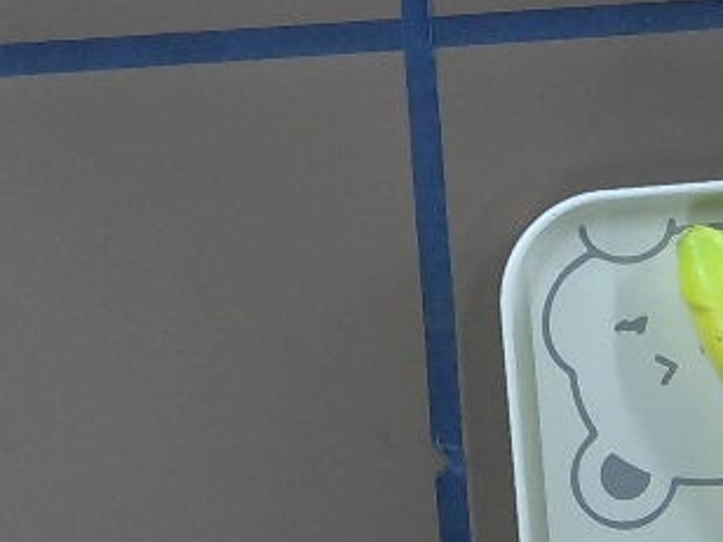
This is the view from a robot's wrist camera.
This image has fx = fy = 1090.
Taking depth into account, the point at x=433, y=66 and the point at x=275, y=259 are 7.8 centimeters apart.
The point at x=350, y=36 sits 33.7 centimeters from the camera.
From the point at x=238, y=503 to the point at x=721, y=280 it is 16.4 centimeters.
